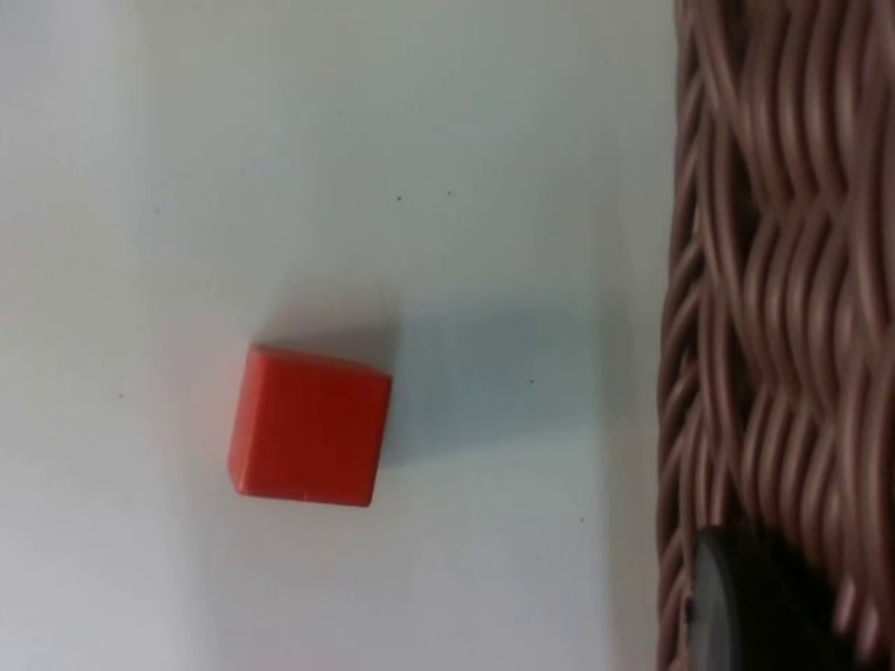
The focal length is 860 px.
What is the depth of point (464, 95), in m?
0.215
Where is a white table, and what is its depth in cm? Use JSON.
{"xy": [421, 169], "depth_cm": 21.2}
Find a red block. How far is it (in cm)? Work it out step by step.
Position in the image: (309, 425)
Opposite edges: (235, 416), (382, 441)
Apparent span = sqrt((382 - 235)^2 + (441 - 416)^2) = 149 px
Actual span ≈ 3.4 cm
Distance from the camera = focal length * actual span / apparent span = 860 * 3.4 / 149 = 19.6 cm
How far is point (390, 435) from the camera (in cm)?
21.4
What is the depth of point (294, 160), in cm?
20.1
